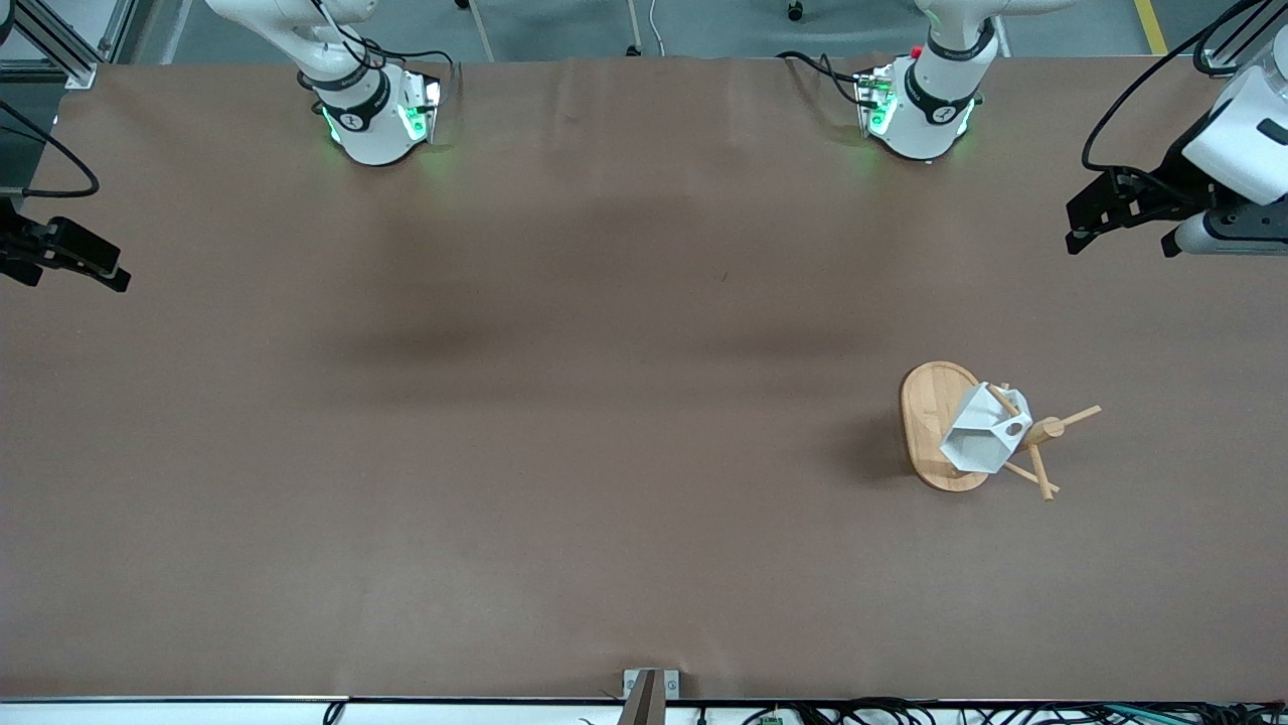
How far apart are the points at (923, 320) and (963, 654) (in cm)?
54.0
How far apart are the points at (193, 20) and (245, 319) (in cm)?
210.6
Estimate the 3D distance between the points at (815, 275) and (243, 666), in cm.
112.1
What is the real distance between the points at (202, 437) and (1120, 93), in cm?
186.1
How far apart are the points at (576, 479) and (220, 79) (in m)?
1.141
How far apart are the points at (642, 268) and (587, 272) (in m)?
0.102
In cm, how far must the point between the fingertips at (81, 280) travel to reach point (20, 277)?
4.9
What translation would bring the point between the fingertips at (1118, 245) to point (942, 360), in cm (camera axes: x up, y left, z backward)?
-11.2, -4.5, -48.0
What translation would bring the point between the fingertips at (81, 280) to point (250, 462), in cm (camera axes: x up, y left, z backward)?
-25.2, 7.8, -42.0
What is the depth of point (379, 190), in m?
1.284
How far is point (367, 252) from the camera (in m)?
1.239
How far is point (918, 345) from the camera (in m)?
1.147
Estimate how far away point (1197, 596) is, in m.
0.992
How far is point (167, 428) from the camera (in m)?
1.118
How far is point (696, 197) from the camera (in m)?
1.251
